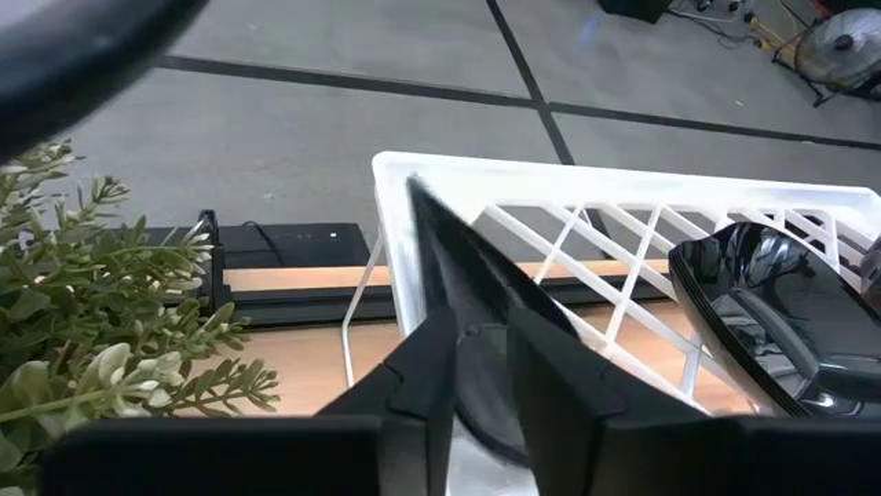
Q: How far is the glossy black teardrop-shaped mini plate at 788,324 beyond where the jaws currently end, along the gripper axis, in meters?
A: 0.057 meters
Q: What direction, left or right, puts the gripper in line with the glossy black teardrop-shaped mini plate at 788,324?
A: right
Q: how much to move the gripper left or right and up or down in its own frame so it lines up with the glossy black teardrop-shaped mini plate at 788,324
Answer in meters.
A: 0.125 meters right, 0.030 meters down
